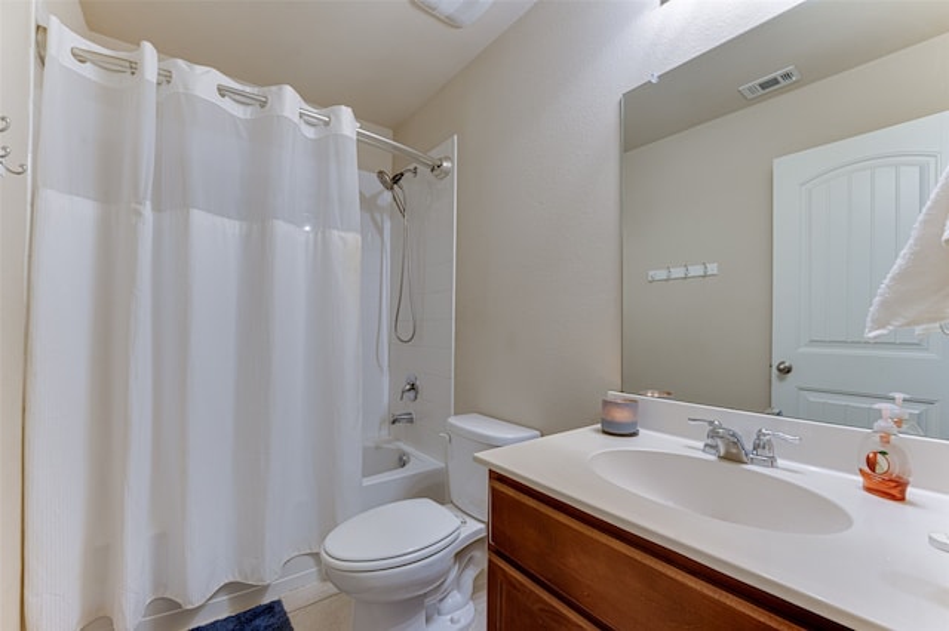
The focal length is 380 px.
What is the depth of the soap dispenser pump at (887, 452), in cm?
69.6
